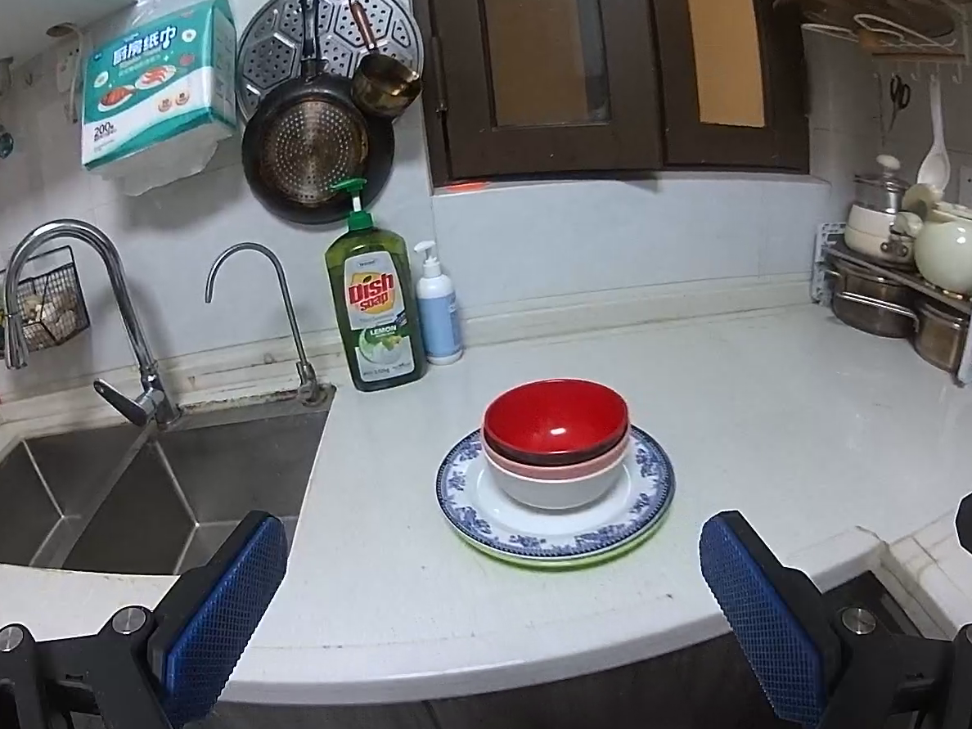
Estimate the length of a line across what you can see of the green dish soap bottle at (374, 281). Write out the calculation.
Real span ≈ 10.8 cm
Endpoints: (332, 290), (410, 275)
Span in the image = √((410 − 332)² + (290 − 275)²) = 79 px
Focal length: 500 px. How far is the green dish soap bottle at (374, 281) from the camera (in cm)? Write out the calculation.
Depth = focal length × real span ÷ span in the image = 500 × 10.8 ÷ 79 = 68.4 cm
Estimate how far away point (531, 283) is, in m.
0.799
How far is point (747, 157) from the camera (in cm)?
80.8
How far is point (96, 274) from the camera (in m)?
0.676
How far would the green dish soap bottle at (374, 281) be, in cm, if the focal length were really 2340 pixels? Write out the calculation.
Depth = focal length × real span ÷ span in the image = 2340 × 10.8 ÷ 79 = 319.9 cm
